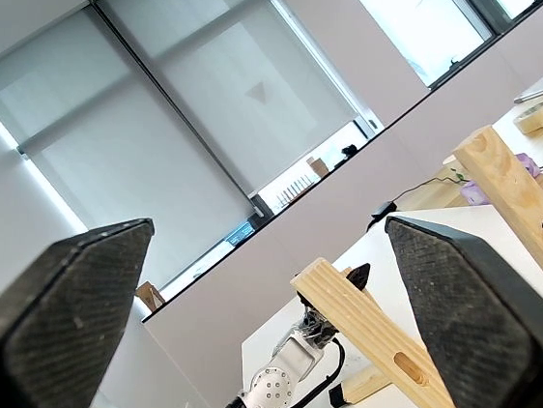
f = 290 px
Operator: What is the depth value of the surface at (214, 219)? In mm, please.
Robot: ~2207 mm
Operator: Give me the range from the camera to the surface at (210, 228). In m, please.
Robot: ~2.199 m
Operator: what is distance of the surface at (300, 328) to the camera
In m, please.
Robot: ~0.431 m
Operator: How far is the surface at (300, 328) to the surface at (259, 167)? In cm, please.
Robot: ~192.5 cm
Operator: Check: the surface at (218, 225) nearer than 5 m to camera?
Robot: Yes
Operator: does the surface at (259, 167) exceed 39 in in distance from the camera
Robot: Yes
